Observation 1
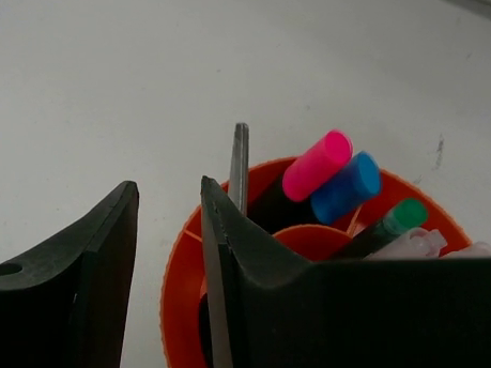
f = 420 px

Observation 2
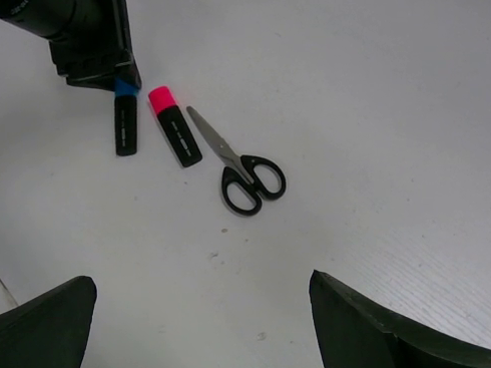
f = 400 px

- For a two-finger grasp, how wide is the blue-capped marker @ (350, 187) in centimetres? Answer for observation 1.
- 1.8 cm
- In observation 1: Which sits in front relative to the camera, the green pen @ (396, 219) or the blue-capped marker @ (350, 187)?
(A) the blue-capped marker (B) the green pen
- (B) the green pen
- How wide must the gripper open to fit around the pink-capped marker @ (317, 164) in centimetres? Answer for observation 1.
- 1.6 cm
